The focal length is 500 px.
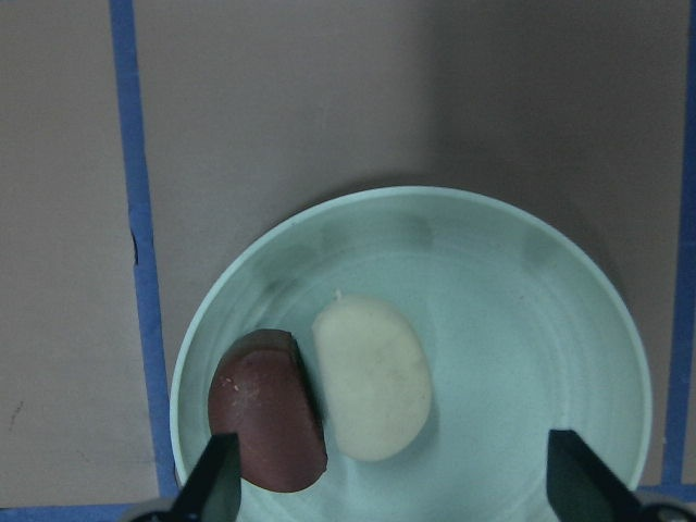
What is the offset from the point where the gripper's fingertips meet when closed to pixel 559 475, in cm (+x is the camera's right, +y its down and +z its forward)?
(4.5, 0.1, -2.3)

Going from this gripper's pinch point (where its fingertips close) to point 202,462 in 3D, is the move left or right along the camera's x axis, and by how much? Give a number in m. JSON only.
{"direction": "left", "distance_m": 0.050}

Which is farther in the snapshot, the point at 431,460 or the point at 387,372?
the point at 431,460

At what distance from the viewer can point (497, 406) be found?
23.0 centimetres

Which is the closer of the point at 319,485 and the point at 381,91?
the point at 381,91

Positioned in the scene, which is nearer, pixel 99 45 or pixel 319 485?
pixel 99 45

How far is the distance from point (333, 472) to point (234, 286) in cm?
10.2

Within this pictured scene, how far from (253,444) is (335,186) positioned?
11.0cm

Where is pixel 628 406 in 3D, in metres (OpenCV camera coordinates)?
(0.116, 0.062, 0.212)

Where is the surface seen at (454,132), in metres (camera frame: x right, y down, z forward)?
(0.043, -0.055, 0.215)

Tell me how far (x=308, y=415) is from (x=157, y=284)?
0.09m

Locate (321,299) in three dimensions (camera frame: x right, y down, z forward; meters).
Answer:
(-0.014, 0.018, 0.224)

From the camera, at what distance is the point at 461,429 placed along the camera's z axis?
23.2cm

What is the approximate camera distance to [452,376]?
0.749ft

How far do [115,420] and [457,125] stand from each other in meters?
0.21

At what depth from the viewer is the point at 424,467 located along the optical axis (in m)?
0.23

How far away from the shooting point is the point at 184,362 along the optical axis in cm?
20.4

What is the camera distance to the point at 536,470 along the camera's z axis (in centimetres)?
23.5

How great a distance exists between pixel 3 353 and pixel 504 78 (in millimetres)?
256

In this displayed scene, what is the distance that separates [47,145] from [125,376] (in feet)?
0.36

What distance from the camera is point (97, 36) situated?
8.29 inches

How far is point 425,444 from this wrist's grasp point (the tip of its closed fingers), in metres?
0.08

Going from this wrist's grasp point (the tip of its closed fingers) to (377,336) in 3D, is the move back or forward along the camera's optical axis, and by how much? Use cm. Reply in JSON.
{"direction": "forward", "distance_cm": 3.7}

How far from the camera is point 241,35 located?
21.0cm

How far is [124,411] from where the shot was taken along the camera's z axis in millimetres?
236
